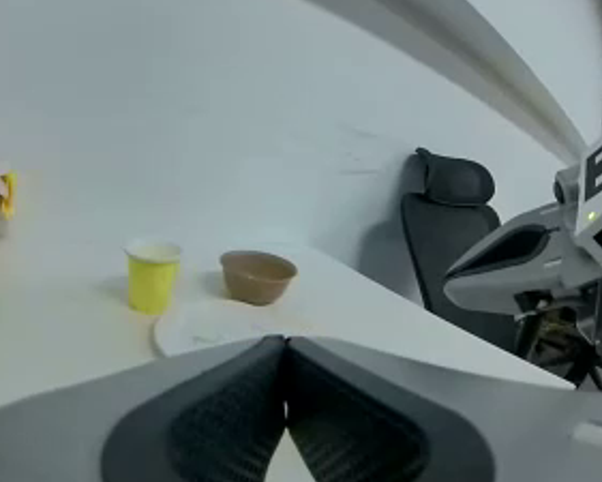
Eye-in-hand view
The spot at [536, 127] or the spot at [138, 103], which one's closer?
The spot at [138, 103].
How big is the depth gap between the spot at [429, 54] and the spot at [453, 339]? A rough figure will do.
43 centimeters.
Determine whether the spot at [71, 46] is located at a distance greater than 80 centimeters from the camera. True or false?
False.
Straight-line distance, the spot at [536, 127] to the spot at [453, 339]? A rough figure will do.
181 centimeters.
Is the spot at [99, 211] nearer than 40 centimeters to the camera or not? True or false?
False.
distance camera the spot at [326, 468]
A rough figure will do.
10 centimeters.
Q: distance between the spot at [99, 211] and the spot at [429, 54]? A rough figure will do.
102 centimeters.
